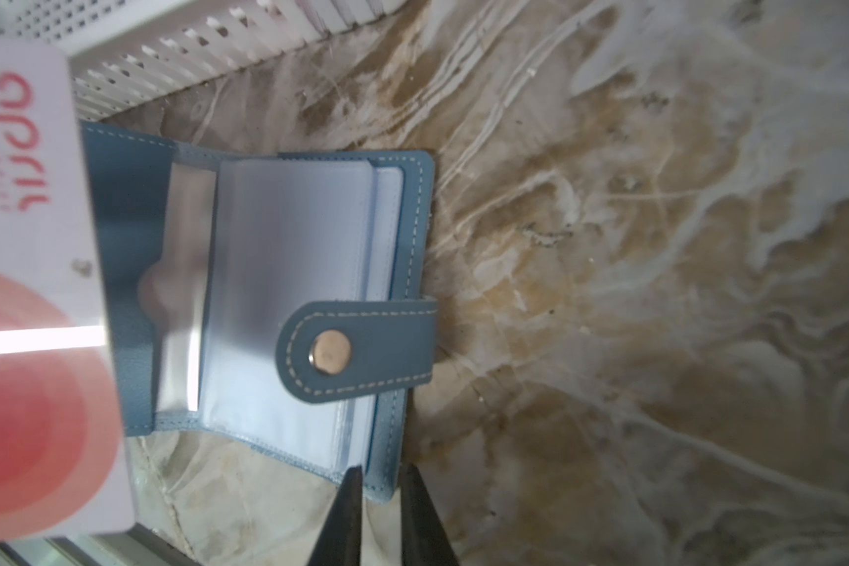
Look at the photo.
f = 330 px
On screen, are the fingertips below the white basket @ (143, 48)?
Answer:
Yes
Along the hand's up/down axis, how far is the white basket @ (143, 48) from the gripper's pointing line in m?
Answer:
0.105 metres up
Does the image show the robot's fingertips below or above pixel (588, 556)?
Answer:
Above
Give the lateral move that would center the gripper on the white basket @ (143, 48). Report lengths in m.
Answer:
0.074 metres to the left
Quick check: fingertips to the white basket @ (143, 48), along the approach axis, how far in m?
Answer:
Approximately 0.067 metres
